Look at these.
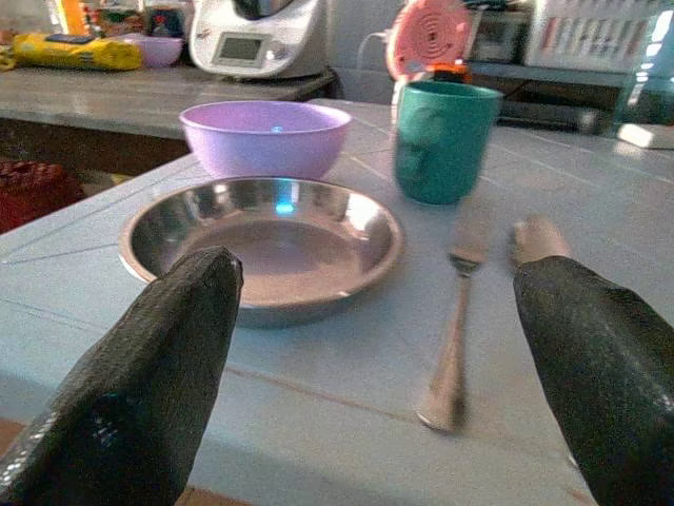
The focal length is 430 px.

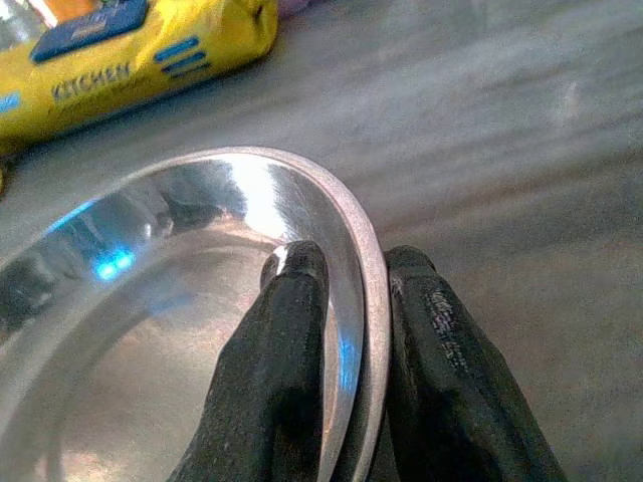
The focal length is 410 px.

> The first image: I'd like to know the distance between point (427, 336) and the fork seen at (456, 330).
Roughly 0.7 in in a straight line.
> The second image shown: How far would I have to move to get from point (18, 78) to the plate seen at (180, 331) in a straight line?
Around 10.1 in.
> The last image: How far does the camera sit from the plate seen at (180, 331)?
6.0 in from the camera.
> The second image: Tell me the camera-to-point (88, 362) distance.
The depth is 6.3 in.
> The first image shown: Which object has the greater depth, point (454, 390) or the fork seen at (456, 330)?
The fork seen at (456, 330) lies farther out.
